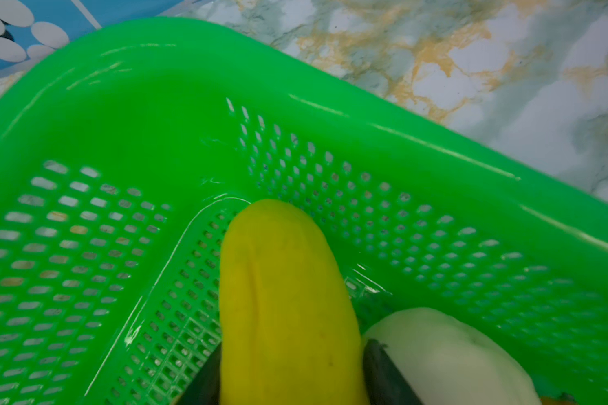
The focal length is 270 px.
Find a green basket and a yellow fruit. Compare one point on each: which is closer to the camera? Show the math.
Green basket: at (52, 251), depth ≈ 12.0 cm
Yellow fruit: at (294, 402), depth ≈ 6.7 cm
Compare the depths: 6.7 < 12.0
Answer: yellow fruit
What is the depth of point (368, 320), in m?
0.15
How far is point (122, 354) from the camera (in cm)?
16.4
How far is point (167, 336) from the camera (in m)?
0.17
